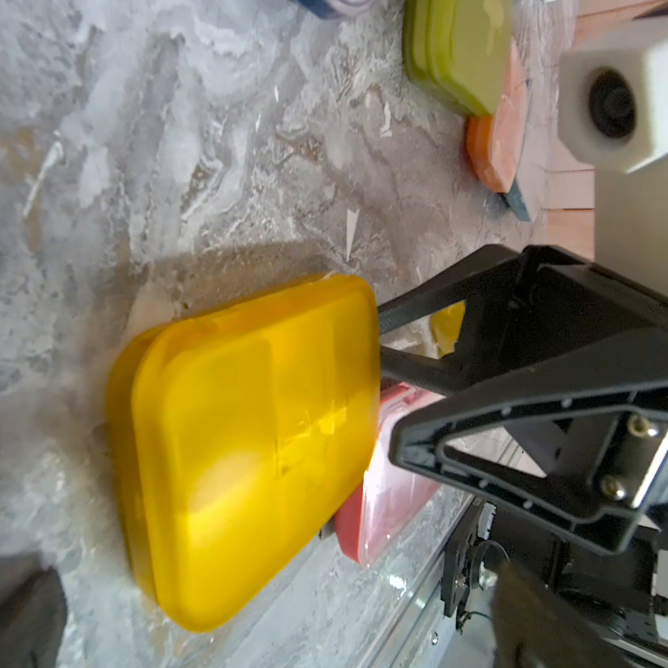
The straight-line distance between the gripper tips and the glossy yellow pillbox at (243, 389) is 3.9 centimetres.
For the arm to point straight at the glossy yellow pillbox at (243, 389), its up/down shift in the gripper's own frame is 2.8 centimetres up.
